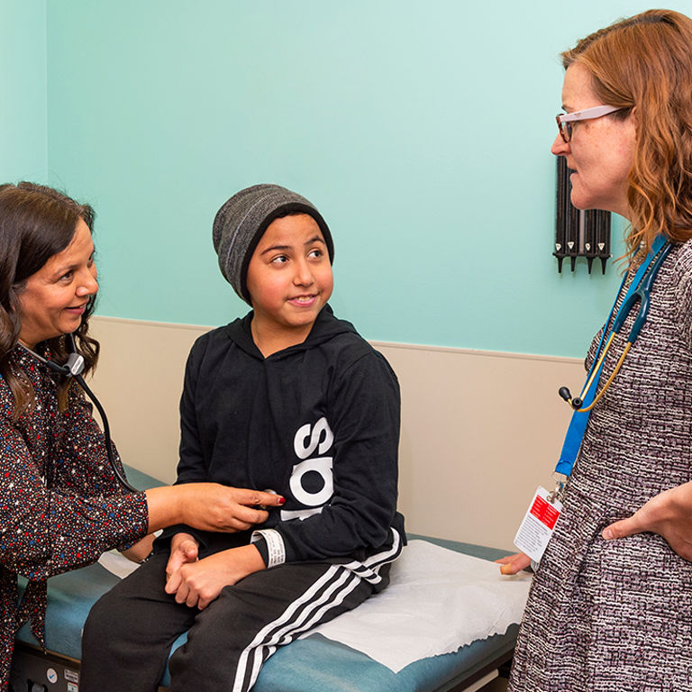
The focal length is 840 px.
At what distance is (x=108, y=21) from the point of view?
8.94 ft

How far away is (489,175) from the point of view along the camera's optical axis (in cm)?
208

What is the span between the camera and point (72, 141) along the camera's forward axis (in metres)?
2.87

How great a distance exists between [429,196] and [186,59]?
937 millimetres

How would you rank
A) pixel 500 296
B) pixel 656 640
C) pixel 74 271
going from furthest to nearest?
pixel 500 296, pixel 74 271, pixel 656 640

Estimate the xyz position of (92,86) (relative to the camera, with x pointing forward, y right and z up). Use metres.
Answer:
(2.79, -0.84, 0.86)

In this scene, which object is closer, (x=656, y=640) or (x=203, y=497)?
(x=656, y=640)

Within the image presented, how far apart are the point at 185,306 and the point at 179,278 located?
0.29 feet

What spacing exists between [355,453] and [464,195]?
840mm

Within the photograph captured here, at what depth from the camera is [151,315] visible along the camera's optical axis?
2.73 metres

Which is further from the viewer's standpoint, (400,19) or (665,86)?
(400,19)

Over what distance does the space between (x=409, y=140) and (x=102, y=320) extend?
4.17 ft

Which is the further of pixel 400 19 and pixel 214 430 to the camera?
pixel 400 19

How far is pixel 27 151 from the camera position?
288 cm

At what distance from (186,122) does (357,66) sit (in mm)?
625

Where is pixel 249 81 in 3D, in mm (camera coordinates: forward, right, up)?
(2439, -280, 765)

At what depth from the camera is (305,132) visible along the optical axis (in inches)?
92.7

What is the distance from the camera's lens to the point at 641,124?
107 centimetres

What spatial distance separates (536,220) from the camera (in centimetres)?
204

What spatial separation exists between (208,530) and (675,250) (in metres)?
1.00

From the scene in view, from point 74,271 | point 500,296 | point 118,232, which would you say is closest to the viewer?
point 74,271

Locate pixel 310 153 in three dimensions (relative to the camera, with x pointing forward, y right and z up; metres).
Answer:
(2.35, -0.10, 0.54)

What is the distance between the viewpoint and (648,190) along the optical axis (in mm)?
1049
